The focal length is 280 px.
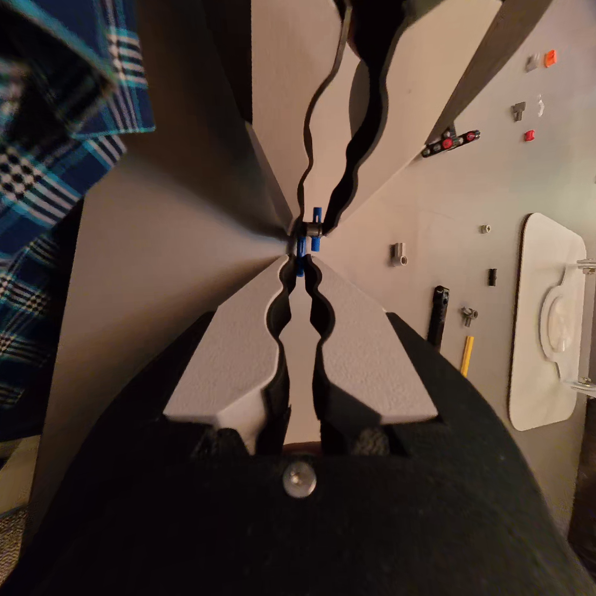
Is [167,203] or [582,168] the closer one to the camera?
[167,203]

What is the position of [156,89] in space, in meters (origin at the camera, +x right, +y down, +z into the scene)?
(-0.062, -0.092, 0.119)

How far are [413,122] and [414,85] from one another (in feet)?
0.04

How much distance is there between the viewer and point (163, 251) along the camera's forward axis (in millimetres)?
126

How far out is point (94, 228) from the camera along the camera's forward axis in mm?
113

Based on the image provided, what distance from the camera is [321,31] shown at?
73 mm

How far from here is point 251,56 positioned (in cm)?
7.8

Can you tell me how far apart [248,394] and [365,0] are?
0.436ft

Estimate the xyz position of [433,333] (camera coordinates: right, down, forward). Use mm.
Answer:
(103, 26, 213)

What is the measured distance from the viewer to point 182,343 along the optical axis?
8.3 centimetres

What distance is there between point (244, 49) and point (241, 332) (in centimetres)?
8.1

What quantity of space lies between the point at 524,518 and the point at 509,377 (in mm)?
291

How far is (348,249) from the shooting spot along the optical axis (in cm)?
17.6

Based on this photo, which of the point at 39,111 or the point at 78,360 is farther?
the point at 78,360

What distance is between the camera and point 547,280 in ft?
1.01

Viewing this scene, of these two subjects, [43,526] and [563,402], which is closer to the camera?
[43,526]

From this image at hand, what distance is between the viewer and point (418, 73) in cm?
8.3
